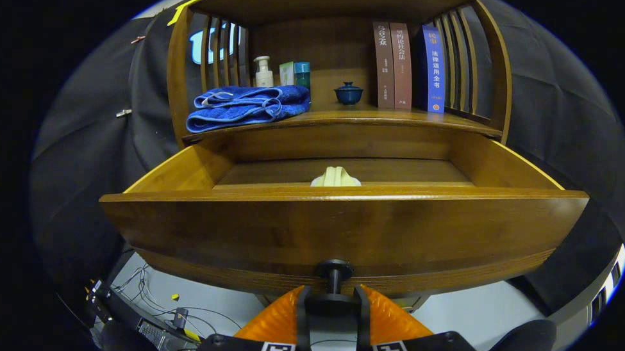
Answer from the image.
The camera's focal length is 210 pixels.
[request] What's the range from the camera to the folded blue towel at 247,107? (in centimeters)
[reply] 28.3 centimeters from the camera.
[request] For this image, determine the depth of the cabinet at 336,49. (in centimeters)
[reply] 50.6 centimeters.
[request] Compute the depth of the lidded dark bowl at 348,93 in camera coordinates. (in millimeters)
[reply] Close to 456 millimeters.
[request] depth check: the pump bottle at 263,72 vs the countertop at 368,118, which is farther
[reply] I'd go with the pump bottle.
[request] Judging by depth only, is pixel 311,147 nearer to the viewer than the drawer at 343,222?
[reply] No
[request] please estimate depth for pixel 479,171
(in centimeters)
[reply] It's about 27.5 centimeters away.
